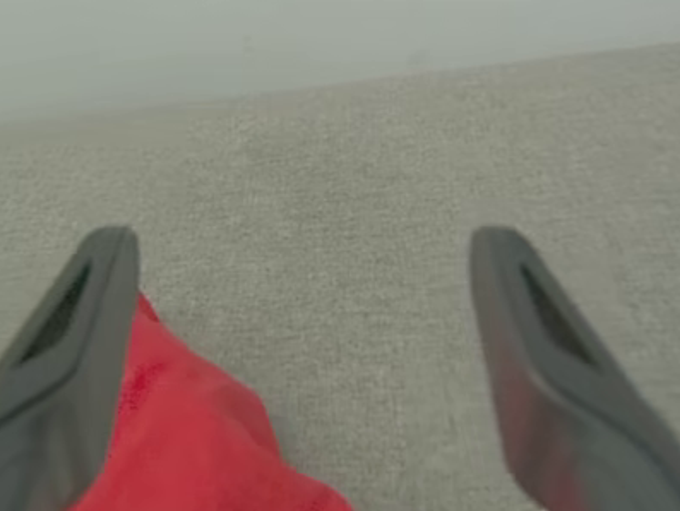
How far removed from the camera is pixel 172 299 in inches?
12.73

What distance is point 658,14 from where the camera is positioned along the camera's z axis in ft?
2.01

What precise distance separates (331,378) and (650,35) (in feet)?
1.51

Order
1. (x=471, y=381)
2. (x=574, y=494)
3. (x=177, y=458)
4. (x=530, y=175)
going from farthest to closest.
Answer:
(x=530, y=175) → (x=471, y=381) → (x=177, y=458) → (x=574, y=494)

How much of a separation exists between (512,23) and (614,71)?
8.16 inches

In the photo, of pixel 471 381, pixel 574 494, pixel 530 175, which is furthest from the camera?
pixel 530 175

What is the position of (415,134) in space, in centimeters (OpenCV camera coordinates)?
(3.5, -5.8, 39.7)

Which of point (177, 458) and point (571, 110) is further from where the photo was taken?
point (571, 110)

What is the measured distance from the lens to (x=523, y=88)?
42.3 centimetres

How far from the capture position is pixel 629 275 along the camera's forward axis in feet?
1.00

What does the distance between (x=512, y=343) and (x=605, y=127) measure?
0.31 meters

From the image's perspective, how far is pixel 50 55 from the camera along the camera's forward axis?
64.6 centimetres

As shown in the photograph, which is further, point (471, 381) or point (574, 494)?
point (471, 381)

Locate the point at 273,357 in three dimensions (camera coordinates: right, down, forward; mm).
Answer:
(-24, 35, 293)

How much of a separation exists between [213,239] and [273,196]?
1.43 inches

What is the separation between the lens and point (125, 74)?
0.66 metres

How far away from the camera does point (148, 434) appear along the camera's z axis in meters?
0.21

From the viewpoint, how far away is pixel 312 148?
398 mm

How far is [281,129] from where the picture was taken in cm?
41.8

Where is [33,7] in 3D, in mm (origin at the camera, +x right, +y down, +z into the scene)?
(-236, -191, 618)

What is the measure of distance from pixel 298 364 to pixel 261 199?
0.335 feet

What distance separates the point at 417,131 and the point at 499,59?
0.27m
